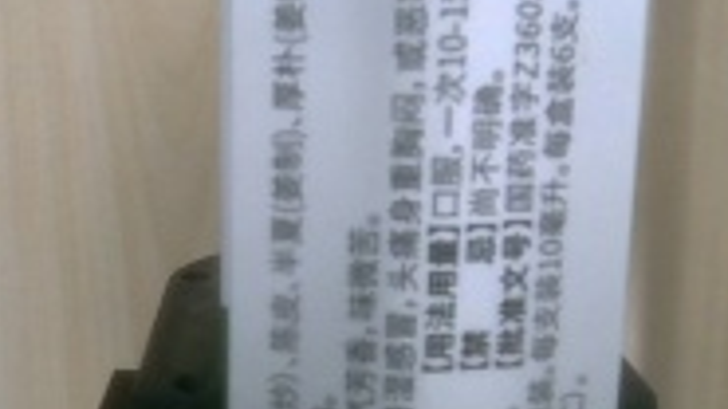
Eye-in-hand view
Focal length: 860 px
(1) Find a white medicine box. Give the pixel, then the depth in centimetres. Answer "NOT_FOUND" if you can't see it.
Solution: (426, 186), 6.2 centimeters
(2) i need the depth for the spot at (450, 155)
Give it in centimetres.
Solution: 6.2 centimeters or so.
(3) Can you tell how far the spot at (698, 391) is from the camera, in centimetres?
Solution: It's about 23.2 centimeters away.
